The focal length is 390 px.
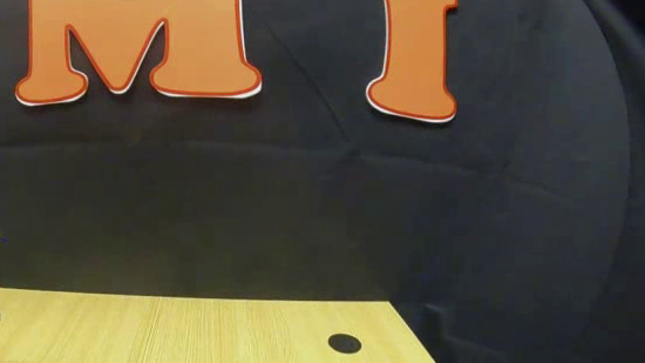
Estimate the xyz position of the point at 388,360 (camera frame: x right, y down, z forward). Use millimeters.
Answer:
(119, 280, 503)

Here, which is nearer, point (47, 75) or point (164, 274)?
point (47, 75)

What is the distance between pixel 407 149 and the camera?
58.3cm

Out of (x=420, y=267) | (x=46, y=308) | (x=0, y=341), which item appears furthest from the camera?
(x=420, y=267)

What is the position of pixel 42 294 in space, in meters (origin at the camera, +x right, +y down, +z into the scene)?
(-0.494, 0.217, 0.506)

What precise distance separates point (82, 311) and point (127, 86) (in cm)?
42.1

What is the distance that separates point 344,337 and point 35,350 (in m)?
0.47

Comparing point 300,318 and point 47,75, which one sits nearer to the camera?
point 47,75

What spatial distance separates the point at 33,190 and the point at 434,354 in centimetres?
85.4

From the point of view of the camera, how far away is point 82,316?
1.534ft

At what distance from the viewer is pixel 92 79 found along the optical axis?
1.481 ft

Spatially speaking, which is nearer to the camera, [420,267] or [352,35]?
[352,35]

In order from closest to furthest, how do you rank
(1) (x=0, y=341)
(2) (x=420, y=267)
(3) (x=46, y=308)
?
1. (1) (x=0, y=341)
2. (3) (x=46, y=308)
3. (2) (x=420, y=267)

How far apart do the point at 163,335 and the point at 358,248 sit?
0.35 m

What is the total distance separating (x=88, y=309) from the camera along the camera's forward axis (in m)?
0.49

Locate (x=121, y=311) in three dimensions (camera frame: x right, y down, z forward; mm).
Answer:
(-319, 236, 507)

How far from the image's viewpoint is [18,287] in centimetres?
50.0

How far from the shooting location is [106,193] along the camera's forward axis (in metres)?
0.50

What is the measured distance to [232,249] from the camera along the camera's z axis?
57.6 cm

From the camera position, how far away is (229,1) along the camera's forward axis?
467mm

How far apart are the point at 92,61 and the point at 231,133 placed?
0.23 m

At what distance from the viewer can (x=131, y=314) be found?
50.5 centimetres

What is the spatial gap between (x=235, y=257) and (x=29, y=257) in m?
0.37
